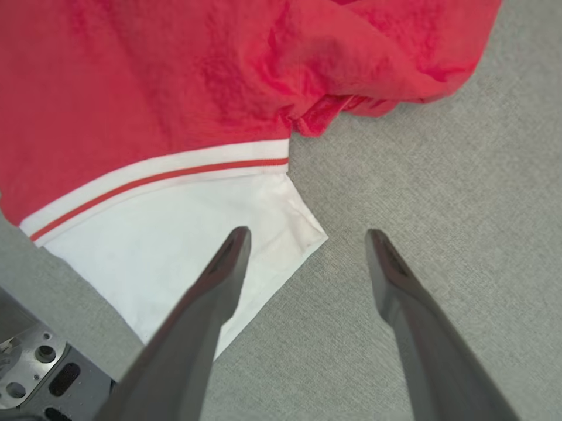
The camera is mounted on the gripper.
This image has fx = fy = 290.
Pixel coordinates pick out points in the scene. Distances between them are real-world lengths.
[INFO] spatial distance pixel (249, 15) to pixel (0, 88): 14.2 cm
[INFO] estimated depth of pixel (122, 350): 18.3 cm
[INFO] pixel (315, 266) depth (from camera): 16.9 cm
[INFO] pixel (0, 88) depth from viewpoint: 15.8 cm
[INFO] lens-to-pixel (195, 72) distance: 15.2 cm
